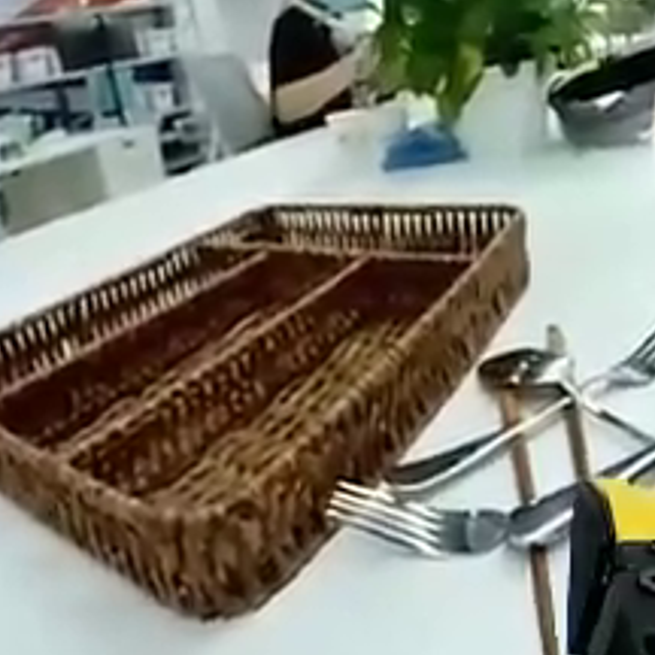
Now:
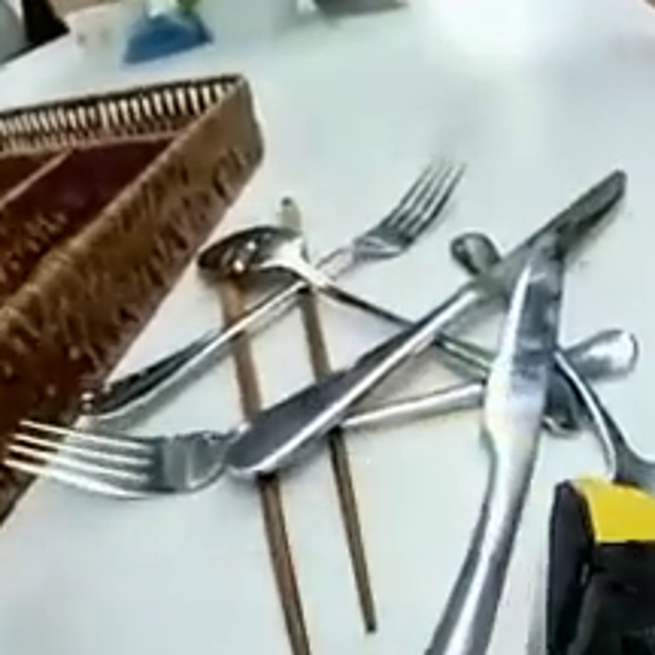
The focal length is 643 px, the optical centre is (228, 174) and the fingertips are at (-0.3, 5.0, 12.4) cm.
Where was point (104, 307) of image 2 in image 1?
[409, 401]
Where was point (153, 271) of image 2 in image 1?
[444, 374]
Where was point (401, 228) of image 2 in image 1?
[648, 362]
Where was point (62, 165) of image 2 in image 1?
[359, 270]
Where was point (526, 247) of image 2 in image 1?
out of view
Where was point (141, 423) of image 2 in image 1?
[435, 496]
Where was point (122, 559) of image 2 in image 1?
[413, 600]
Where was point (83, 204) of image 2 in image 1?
[373, 305]
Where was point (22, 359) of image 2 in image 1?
[350, 434]
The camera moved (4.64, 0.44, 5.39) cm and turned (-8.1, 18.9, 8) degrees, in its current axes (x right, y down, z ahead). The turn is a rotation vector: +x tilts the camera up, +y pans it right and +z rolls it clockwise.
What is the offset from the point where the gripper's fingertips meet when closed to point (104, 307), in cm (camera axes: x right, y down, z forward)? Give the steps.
Match in image 1: (409, 401)
Lens distortion: too large to triangulate
Estimated depth ≈ 24.0 cm
Right of the camera ≈ -4.7 cm
Down from the camera ≈ 5.1 cm
From the fingertips = (right, down, depth) - fingertips = (-4.7, 5.1, 24.0) - (-0.3, 5.0, 12.4) = (-4.4, 0.1, 11.6) cm
Between the fingers? no
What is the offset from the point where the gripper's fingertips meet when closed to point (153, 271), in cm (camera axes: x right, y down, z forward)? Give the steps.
Match in image 1: (444, 374)
Lens distortion: too large to triangulate
Estimated depth ≈ 27.6 cm
Right of the camera = (x - centre x) × depth / focal length = (153 - 228) × 27.6 / 643 = -3.2 cm
Down from the camera = (y - centre y) × depth / focal length = (271 - 174) × 27.6 / 643 = 4.2 cm
From the fingertips = (right, down, depth) - fingertips = (-3.2, 4.2, 27.6) - (-0.3, 5.0, 12.4) = (-2.9, -0.8, 15.2) cm
Between the fingers? no
